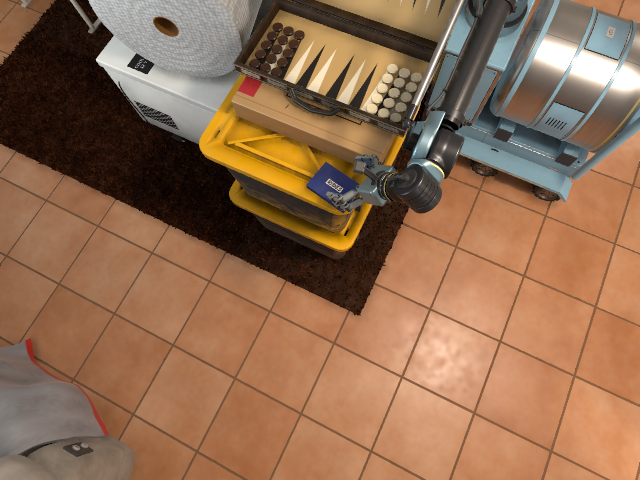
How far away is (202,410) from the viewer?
174.8cm

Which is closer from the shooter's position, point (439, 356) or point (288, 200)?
point (288, 200)

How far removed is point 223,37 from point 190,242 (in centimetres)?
90.4

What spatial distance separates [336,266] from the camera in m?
1.90

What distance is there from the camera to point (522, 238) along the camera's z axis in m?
1.91

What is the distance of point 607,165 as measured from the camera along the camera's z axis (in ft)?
6.55

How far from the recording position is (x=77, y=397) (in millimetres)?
1540

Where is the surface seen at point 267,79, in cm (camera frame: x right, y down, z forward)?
(-14.7, -45.0, 121.2)

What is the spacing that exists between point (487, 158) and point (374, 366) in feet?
3.30

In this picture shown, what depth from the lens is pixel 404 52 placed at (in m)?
1.24

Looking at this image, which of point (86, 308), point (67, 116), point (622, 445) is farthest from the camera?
point (67, 116)

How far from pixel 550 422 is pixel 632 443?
30.2 centimetres

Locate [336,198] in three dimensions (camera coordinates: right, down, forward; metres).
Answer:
(0.040, -0.101, 1.048)

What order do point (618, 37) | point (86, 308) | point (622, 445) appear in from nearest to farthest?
1. point (618, 37)
2. point (622, 445)
3. point (86, 308)

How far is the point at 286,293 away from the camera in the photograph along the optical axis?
6.168 feet

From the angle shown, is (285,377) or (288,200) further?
(285,377)

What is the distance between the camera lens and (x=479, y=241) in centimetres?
191.2

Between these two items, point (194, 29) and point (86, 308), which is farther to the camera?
point (86, 308)

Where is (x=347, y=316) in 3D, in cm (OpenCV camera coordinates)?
(11.7, 32.5, 183.9)

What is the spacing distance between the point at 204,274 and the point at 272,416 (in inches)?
26.33

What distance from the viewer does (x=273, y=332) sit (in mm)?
1831

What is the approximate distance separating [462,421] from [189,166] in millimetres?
1638

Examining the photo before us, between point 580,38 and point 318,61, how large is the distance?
87.1 centimetres
